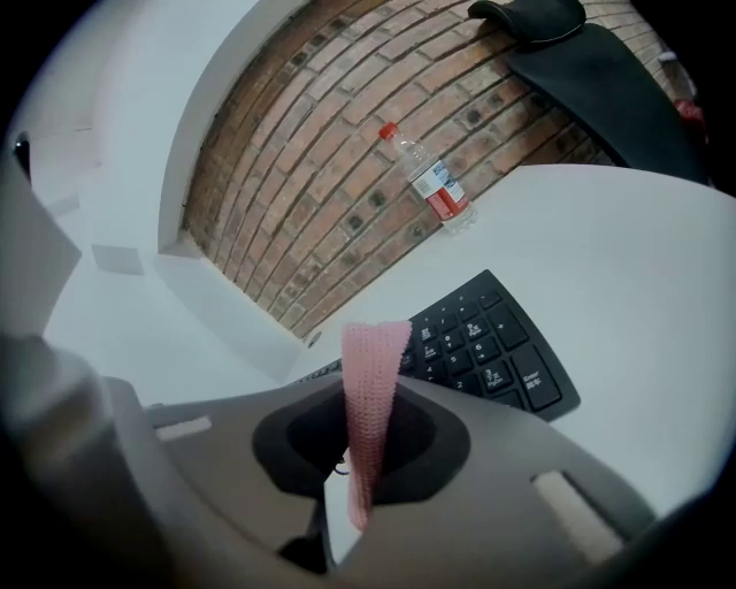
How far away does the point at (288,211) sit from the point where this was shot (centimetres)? I'd estimate 42.5 centimetres.
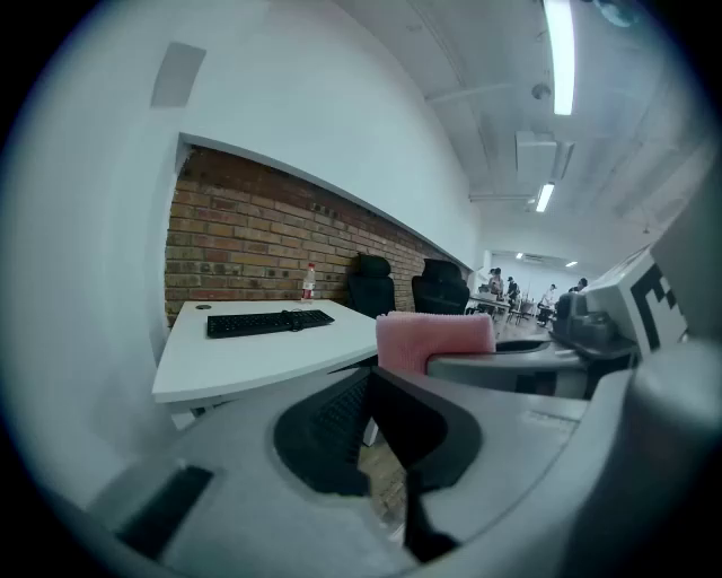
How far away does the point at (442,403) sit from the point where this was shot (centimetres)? I'd estimate 6.1 centimetres.
